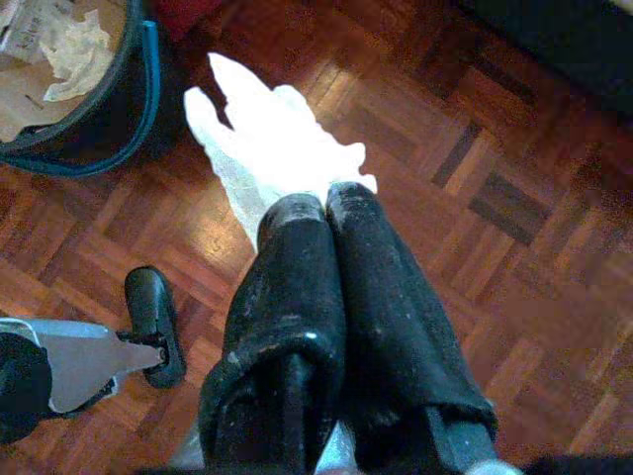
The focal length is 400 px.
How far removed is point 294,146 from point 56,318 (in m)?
0.743

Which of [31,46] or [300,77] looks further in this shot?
[300,77]

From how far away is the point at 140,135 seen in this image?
0.474 m

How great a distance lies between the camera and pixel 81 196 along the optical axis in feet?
2.209

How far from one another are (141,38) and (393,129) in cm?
41.3

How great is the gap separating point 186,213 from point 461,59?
52.2 centimetres

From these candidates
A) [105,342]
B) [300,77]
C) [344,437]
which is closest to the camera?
[344,437]

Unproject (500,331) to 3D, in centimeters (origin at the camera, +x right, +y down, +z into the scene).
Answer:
(32.3, 16.1, 69.0)

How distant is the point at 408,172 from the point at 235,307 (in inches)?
25.35

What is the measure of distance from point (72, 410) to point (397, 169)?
1.793 feet

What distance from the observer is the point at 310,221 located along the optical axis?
6.8 centimetres

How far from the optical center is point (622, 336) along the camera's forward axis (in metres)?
0.684

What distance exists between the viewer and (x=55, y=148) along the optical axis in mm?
427

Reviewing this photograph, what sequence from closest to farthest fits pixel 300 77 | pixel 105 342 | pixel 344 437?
pixel 344 437 < pixel 105 342 < pixel 300 77

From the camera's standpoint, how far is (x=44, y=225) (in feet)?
2.234

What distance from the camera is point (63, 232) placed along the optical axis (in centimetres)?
68.1

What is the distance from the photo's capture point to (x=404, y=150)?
2.189 ft

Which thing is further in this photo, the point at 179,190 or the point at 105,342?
the point at 179,190

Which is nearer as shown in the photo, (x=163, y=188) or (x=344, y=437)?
(x=344, y=437)

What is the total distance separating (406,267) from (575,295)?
76.6 centimetres

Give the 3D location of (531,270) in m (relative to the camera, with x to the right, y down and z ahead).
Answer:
(0.374, 0.056, 0.684)

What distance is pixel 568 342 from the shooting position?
690 mm

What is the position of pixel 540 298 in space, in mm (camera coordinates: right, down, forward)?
(391, 104, 686)
